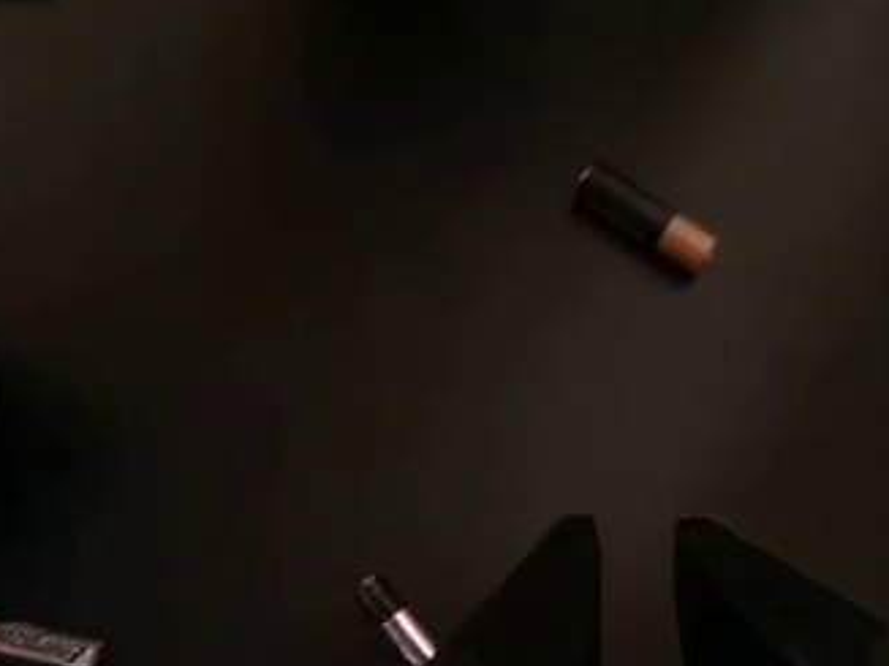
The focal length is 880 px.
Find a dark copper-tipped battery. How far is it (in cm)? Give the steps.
Position in the image: (645, 218)
Opposite edges: (580, 181), (708, 264)
Size in pixels = √((708 - 580)² + (264 - 181)²) = 153 px
Real size ≈ 5.1 cm
Distance from the camera = focal length · real size / size in pixels = 880 · 5.1 / 153 = 29.3 cm
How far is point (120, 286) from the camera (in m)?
0.27
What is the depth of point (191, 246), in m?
0.28
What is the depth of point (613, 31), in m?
0.32
